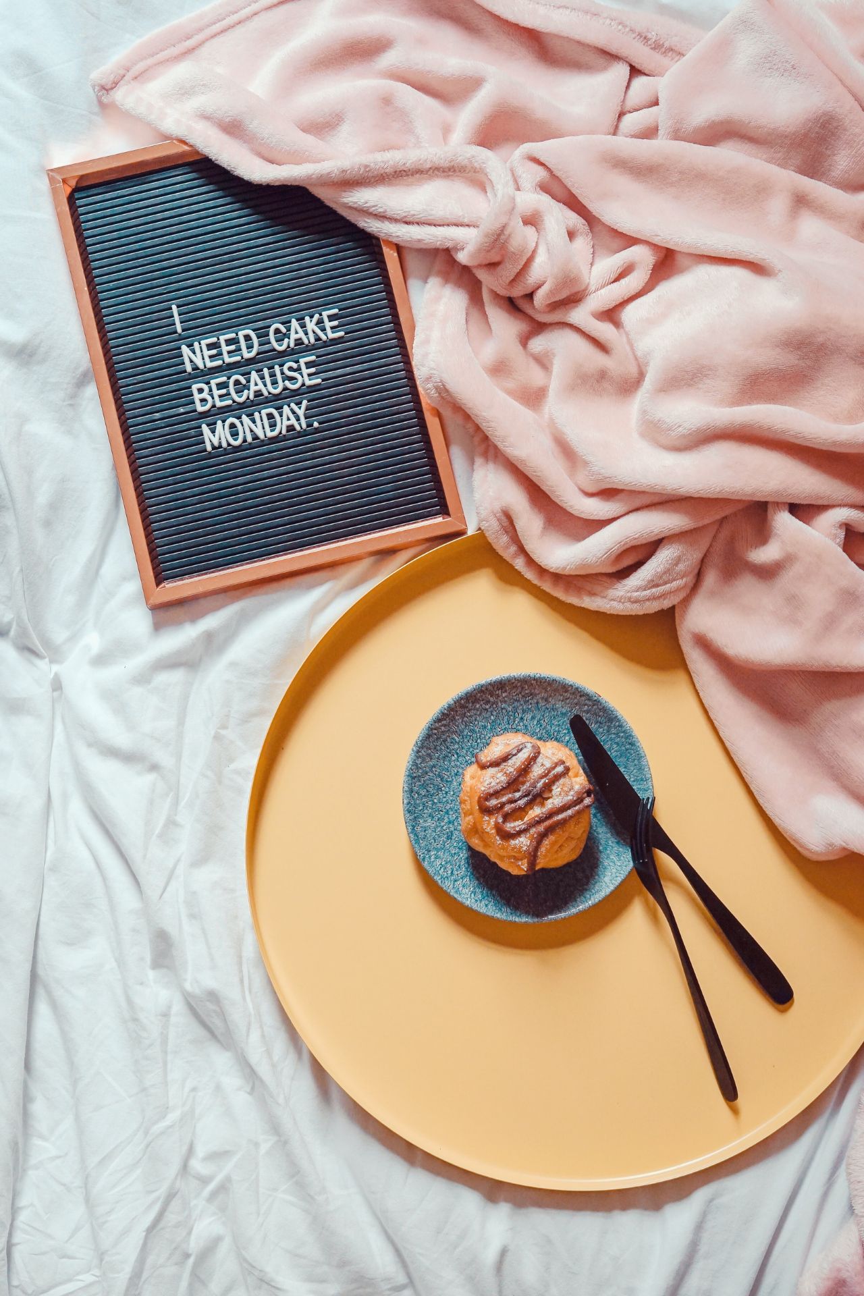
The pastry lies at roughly 68.4cm from the camera.
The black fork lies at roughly 71.1cm from the camera.
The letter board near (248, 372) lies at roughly 75.1cm from the camera.
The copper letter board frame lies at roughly 75.3cm from the camera.
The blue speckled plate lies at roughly 72.9cm from the camera.
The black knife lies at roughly 71.2cm from the camera.
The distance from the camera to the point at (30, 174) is 76.6cm.
